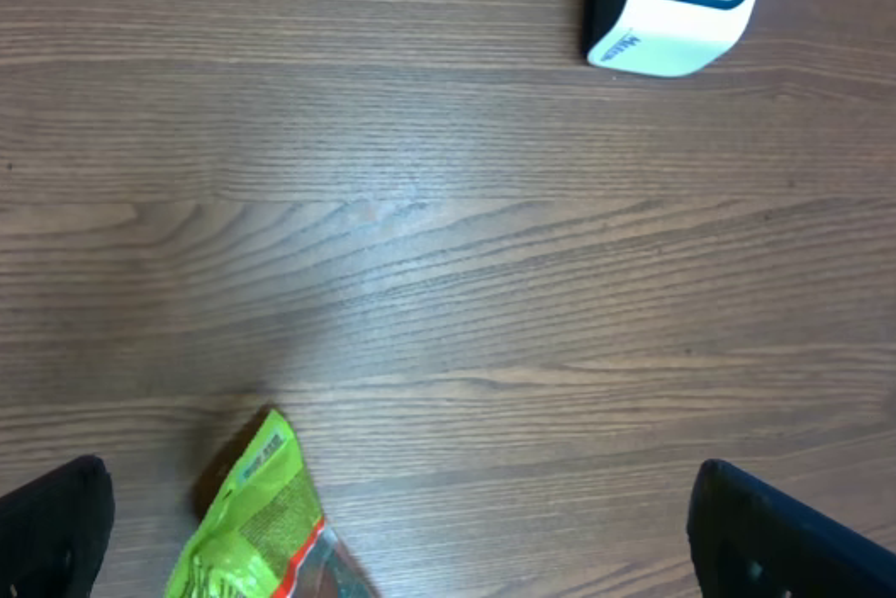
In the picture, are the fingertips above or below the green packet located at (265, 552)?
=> above
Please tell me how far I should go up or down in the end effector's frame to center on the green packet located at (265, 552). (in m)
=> down: 0.193
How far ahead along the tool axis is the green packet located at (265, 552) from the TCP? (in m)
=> 0.141
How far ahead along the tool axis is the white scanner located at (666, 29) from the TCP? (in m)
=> 0.314
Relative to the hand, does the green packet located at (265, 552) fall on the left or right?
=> left
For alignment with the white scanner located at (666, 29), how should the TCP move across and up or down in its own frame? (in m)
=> right: 0.172 and up: 0.070
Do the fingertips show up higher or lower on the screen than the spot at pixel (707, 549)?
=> higher
